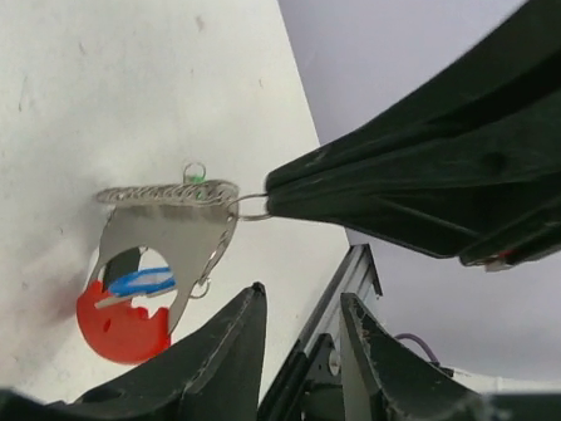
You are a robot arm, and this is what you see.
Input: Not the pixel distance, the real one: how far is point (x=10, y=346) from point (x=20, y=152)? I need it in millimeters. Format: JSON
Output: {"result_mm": 101}
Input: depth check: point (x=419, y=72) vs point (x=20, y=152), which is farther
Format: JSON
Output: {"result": "point (x=419, y=72)"}
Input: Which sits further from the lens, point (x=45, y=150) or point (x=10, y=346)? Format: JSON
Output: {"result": "point (x=45, y=150)"}
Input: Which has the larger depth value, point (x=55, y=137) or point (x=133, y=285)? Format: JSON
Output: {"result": "point (x=55, y=137)"}
